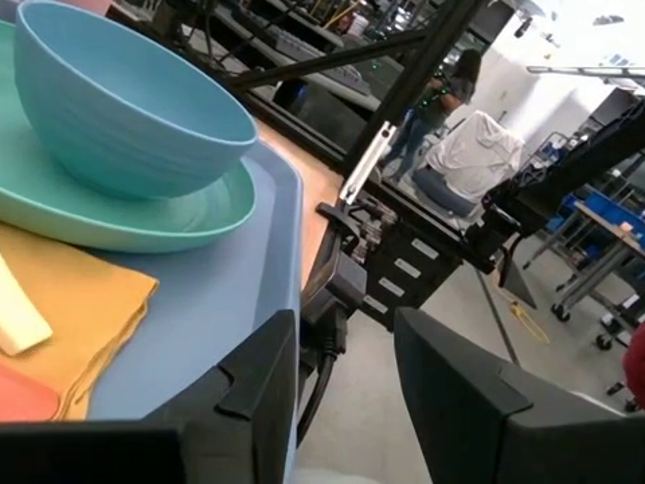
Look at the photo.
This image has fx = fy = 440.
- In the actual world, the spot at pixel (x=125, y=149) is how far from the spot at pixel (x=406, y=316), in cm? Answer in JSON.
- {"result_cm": 18.0}
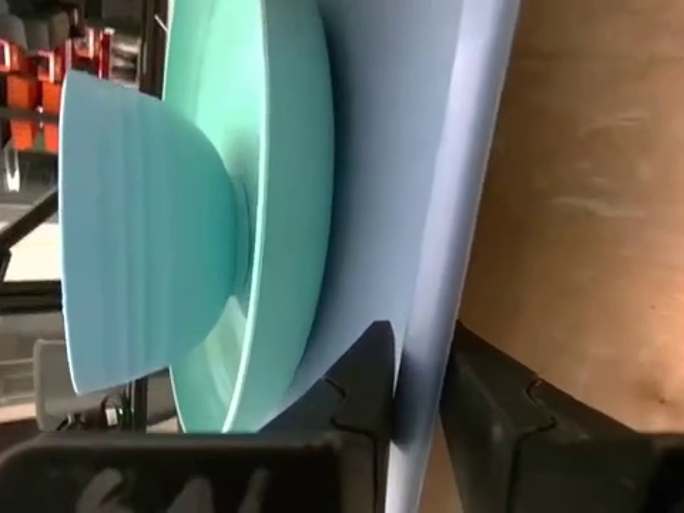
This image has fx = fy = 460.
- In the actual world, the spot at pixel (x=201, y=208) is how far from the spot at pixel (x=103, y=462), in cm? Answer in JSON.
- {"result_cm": 16.6}
